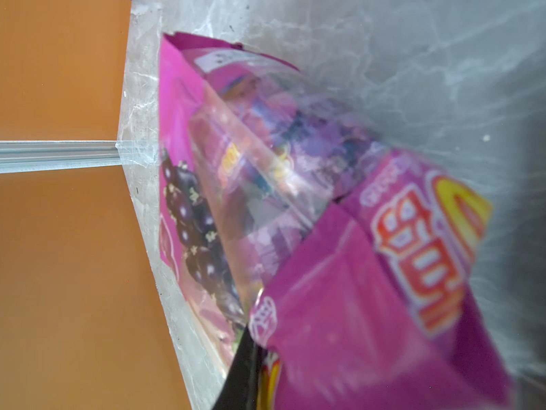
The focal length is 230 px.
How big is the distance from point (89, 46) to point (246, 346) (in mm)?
490

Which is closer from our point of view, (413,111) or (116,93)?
(413,111)

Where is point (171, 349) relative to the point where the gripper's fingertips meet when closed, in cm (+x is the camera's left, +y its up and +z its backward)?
(21.7, -24.0, -39.9)

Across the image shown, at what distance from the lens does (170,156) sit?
0.303ft

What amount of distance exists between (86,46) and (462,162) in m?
0.508

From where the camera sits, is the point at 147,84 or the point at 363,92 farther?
the point at 147,84

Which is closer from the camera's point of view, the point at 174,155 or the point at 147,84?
the point at 174,155

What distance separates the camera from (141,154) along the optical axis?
1.305 ft

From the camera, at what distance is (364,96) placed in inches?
4.28

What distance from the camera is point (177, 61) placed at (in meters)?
0.083

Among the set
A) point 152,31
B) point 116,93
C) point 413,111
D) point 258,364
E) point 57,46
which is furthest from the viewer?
point 116,93

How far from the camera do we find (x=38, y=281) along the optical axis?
41.8 centimetres

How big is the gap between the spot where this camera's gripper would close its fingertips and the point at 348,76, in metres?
0.117

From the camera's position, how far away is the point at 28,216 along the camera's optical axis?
0.443 meters

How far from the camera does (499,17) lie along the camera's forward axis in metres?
0.074

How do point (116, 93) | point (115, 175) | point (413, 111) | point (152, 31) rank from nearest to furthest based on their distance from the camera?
1. point (413, 111)
2. point (152, 31)
3. point (116, 93)
4. point (115, 175)

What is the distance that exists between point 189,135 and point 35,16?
42.2cm

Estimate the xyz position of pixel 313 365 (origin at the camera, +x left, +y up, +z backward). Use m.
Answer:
(-0.011, -0.041, -0.063)

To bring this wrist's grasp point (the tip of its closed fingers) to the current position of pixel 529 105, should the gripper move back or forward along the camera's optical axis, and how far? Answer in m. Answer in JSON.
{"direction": "back", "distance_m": 0.022}

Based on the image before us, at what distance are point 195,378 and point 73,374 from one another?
0.224 meters

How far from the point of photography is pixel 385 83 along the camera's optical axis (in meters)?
0.101

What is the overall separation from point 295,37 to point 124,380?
1.906 feet

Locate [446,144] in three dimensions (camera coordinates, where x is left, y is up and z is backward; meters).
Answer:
(-0.067, 0.022, -0.090)

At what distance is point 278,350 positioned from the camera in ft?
0.221

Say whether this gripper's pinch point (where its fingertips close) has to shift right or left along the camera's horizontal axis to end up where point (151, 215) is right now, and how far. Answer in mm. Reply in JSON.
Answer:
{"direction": "left", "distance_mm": 216}

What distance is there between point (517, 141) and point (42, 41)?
0.531 meters

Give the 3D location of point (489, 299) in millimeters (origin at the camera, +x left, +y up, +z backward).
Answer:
(-82, -33, -89)
